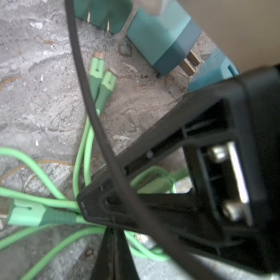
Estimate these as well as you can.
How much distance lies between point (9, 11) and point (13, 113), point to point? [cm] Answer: About 5.9 centimetres.
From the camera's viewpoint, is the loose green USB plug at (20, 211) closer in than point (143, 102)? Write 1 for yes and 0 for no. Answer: 1
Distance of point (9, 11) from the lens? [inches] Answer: About 3.3 inches.
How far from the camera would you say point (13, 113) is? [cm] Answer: About 7.6 centimetres.
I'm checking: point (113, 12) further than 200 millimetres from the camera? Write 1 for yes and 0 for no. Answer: 0
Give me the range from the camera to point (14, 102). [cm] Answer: About 7.7 centimetres.
